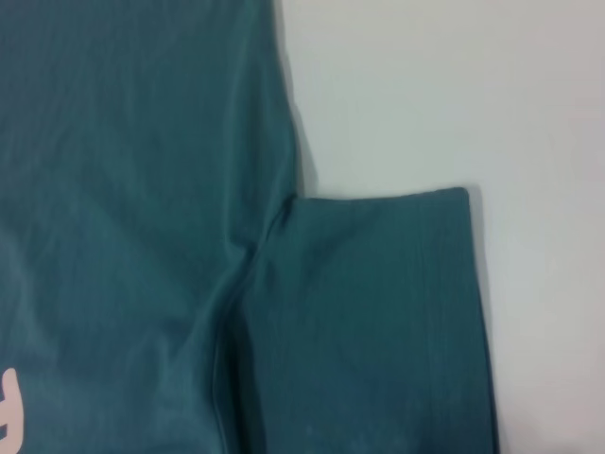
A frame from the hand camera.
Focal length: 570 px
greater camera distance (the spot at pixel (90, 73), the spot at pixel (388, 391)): The spot at pixel (90, 73).
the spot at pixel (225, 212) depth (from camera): 27.8 cm.
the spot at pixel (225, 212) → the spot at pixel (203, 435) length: 10.2 cm.
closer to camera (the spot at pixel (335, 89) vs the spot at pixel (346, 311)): The spot at pixel (346, 311).
